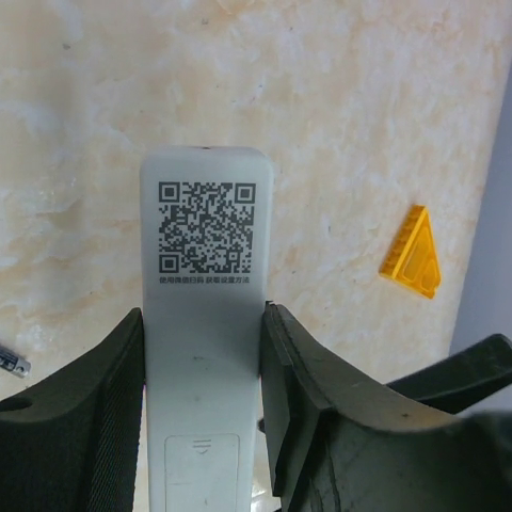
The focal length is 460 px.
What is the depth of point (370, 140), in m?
0.459
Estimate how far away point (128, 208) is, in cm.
29.6
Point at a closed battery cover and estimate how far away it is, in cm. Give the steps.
Location: (204, 463)
Edge pixels: (164, 472), (238, 472)
Apparent size = 238 - 164 = 74 px
Physical size ≈ 2.4 cm
Distance from the camera = focal length * physical size / apparent size = 460 * 2.4 / 74 = 14.9 cm
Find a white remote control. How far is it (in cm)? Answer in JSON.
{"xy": [207, 245], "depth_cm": 12.4}
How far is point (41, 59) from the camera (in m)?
0.243
